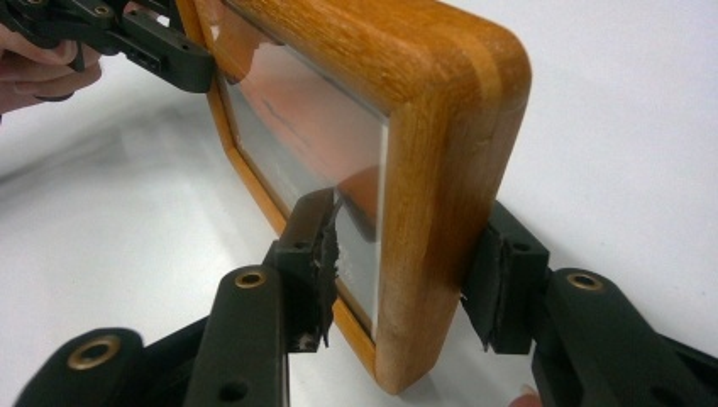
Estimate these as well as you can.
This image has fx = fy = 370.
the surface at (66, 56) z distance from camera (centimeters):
18.0
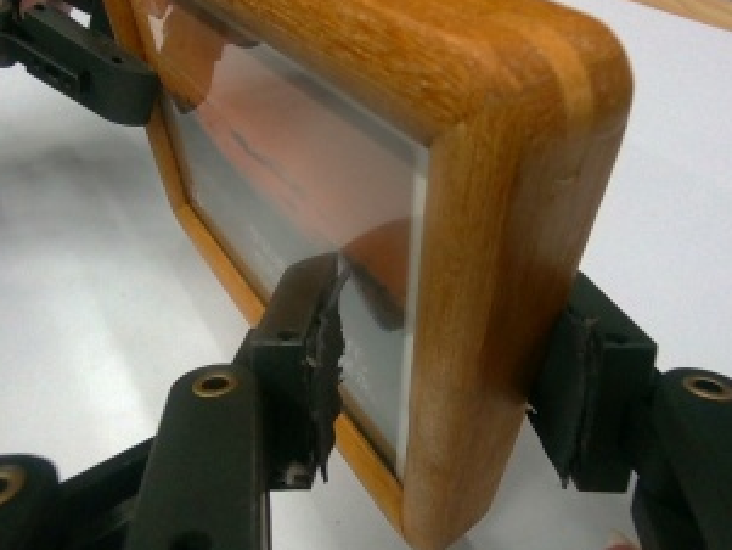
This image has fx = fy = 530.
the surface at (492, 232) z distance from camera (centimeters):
6.0
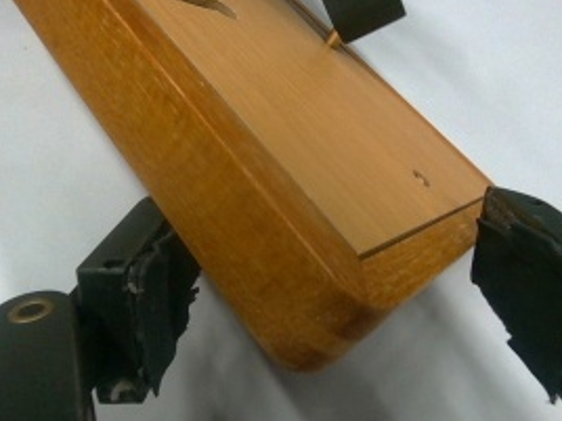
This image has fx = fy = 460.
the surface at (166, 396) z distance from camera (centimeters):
11.2
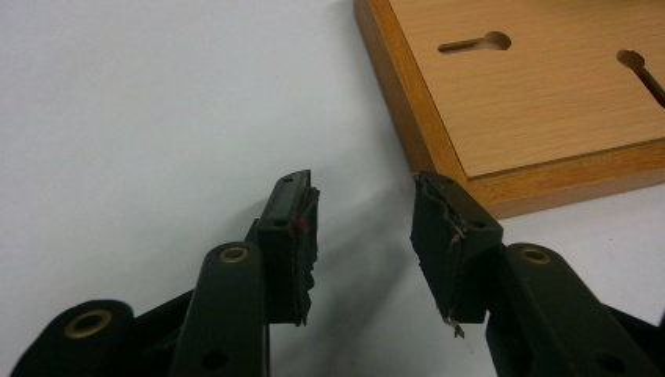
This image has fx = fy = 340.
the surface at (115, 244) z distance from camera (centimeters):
11.6
